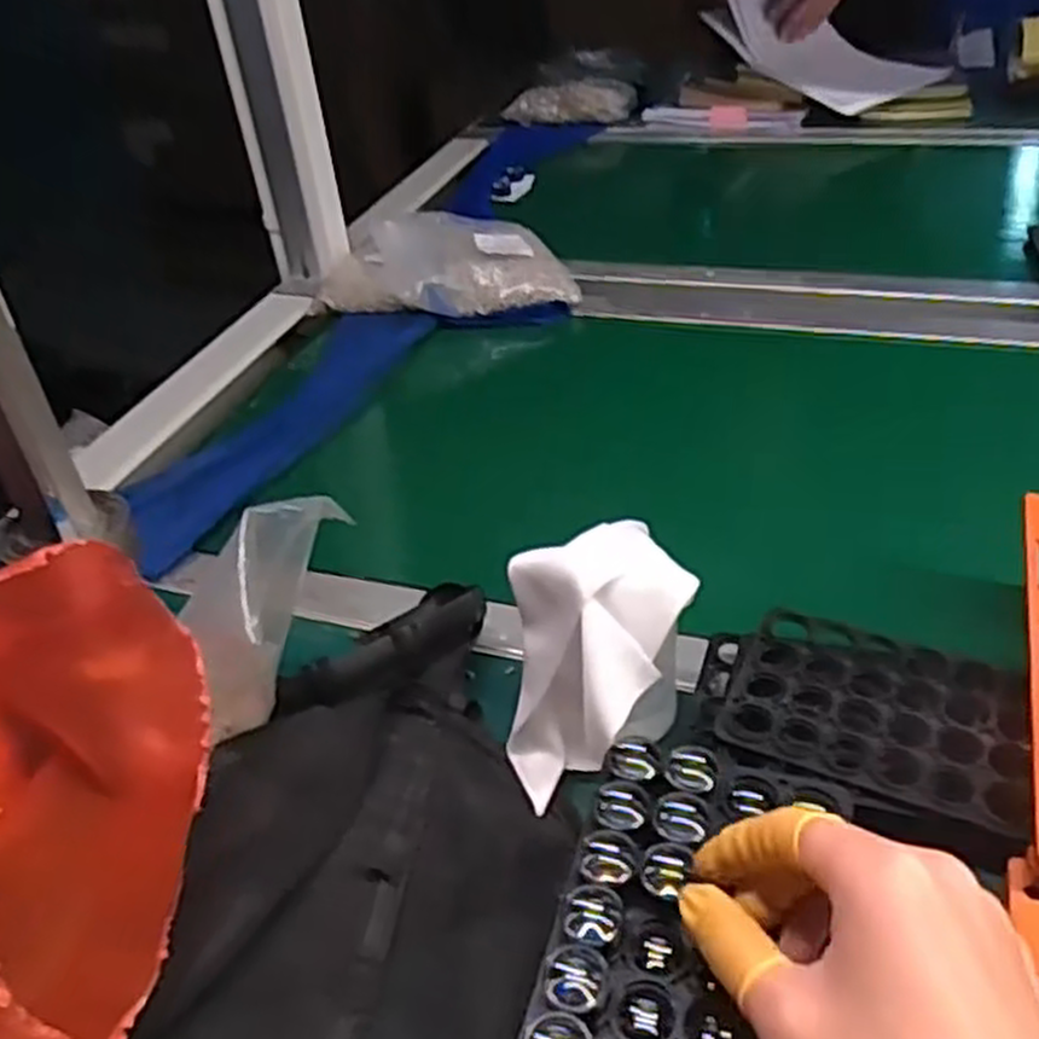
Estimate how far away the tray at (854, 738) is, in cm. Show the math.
Edges: (733, 668), (1029, 761)
True span ≈ 15.8 cm
Span in the image = sqrt((1029 - 733)^2 + (761 - 668)^2) = 310 px
Focal length ≈ 970 px
Depth = focal length * true span / span in the image = 970 * 15.8 / 310 = 49.4 cm
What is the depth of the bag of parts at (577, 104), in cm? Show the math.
Edges: (509, 105), (637, 104)
True span ≈ 18.5 cm
Span in the image = sqrt((637 - 509)^2 + (105 - 104)^2) = 128 px
Depth = focal length * true span / span in the image = 970 * 18.5 / 128 = 140.2 cm
